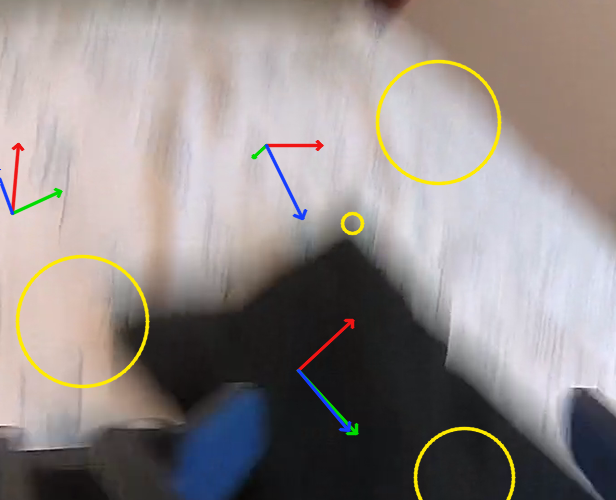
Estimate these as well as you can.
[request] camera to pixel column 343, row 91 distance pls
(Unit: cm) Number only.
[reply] 56.0
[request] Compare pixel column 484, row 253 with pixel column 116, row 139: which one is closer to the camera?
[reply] pixel column 116, row 139
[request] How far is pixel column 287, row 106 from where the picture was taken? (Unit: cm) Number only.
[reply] 47.0
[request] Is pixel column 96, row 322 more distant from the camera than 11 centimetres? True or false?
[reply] true
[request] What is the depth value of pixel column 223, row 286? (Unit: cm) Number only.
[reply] 29.8
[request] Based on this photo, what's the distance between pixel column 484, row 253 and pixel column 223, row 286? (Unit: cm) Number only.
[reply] 28.3
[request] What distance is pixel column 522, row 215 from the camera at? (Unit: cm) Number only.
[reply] 64.5
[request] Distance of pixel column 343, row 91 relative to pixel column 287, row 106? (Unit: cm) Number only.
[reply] 10.5
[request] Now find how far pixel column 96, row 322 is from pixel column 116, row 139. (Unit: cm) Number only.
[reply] 11.4
